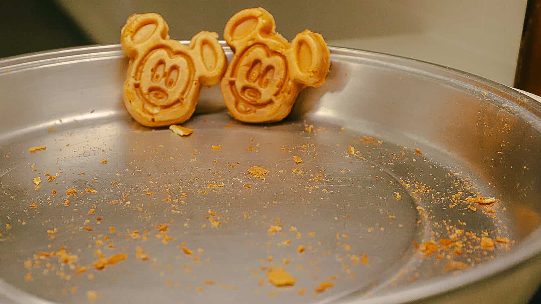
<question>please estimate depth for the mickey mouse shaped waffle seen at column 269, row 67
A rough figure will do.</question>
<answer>Estimated at 58 cm.</answer>
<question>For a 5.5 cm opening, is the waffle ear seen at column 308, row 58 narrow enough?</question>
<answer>yes</answer>
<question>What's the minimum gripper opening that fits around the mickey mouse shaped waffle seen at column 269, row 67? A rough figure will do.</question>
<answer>Somewhere near 7 cm.</answer>
